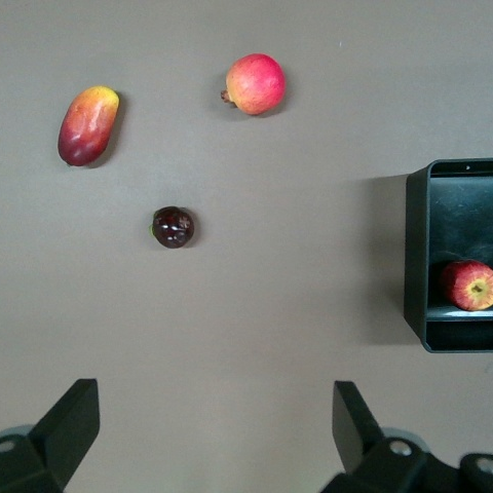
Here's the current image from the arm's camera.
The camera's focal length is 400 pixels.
Does the pinkish-red fruit seen at (256,77) lie on the left-hand or right-hand side of the gripper? right
Determine the axial distance between the fingertips and the pinkish-red fruit seen at (256,77). Round it. 37 centimetres
How far up or down in the gripper frame must the TCP shift to be aligned with the pinkish-red fruit seen at (256,77)? Round it. up 25 centimetres
